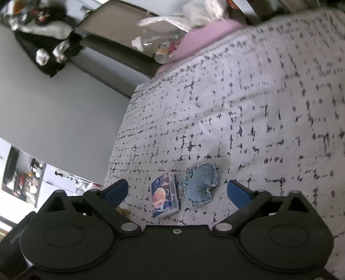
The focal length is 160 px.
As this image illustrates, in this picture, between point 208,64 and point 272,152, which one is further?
point 208,64

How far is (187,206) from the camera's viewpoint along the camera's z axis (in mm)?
226

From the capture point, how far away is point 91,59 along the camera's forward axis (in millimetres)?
1096

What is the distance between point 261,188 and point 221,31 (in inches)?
16.00

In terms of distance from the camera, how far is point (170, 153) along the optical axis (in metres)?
0.31

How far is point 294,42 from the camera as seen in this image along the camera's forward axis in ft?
0.57

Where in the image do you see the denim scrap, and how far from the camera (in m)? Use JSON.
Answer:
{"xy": [200, 185], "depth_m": 0.213}

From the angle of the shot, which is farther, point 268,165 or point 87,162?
point 87,162

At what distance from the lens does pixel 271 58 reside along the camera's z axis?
20.3 centimetres

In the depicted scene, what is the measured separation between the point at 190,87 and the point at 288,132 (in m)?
0.24

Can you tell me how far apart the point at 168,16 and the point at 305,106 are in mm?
533

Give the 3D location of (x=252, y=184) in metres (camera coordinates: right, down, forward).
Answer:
(0.085, 0.047, 0.163)

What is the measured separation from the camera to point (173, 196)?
9.62 inches

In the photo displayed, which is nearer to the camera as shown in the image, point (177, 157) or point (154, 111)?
point (177, 157)

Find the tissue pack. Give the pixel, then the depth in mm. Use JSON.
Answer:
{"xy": [164, 194], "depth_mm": 249}

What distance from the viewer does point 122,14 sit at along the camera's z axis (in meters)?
0.61

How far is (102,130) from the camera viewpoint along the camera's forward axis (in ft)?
4.49

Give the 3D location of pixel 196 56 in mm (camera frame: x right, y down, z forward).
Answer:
(49, -221, 369)
